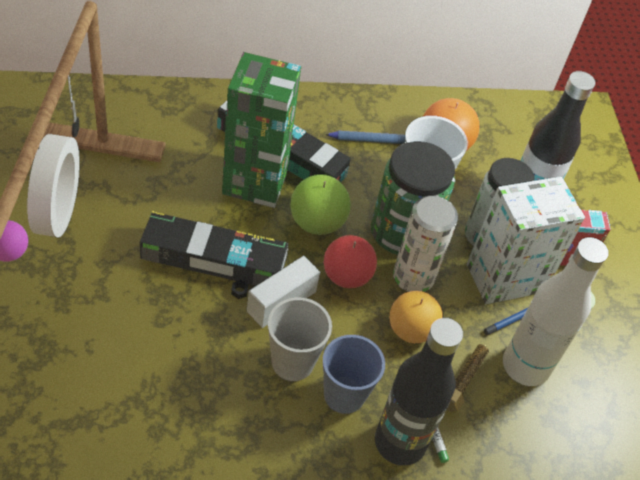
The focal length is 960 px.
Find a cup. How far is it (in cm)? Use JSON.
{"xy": [351, 370], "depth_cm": 109.5}
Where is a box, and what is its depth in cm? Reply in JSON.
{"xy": [523, 238], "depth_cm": 109.1}
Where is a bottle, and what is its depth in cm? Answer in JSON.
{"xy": [419, 397], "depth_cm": 93.7}
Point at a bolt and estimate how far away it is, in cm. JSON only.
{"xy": [467, 376], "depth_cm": 110.7}
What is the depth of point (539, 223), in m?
1.081
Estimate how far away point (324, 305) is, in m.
1.166
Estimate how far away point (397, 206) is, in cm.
115.1
